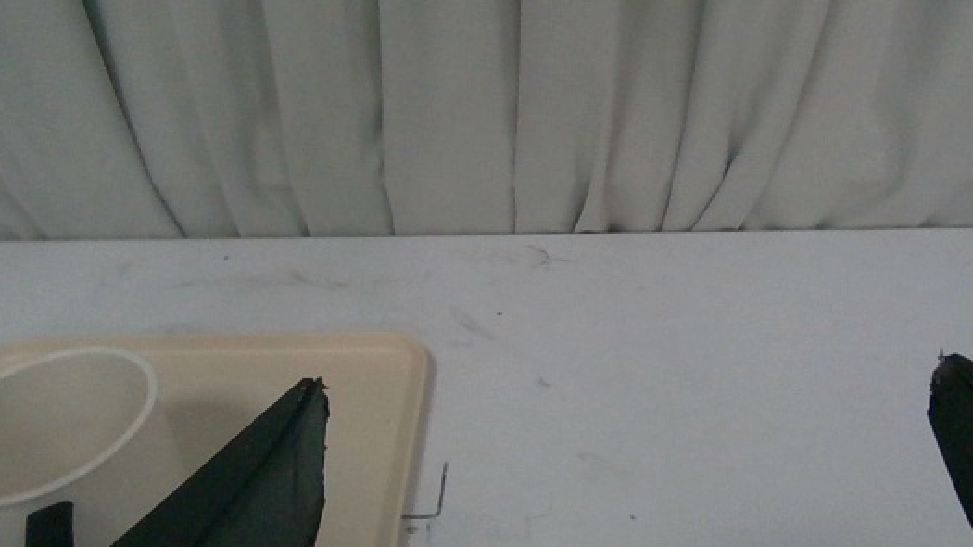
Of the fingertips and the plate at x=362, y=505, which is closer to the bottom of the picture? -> The plate at x=362, y=505.
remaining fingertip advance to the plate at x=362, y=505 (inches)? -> 7.5 inches.
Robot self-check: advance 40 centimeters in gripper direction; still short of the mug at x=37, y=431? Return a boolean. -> False
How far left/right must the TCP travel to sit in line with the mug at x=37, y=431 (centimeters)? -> Left: 26.1 centimeters.
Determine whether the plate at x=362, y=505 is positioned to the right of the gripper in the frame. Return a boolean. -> False
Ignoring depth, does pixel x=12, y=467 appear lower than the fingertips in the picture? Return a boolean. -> True.
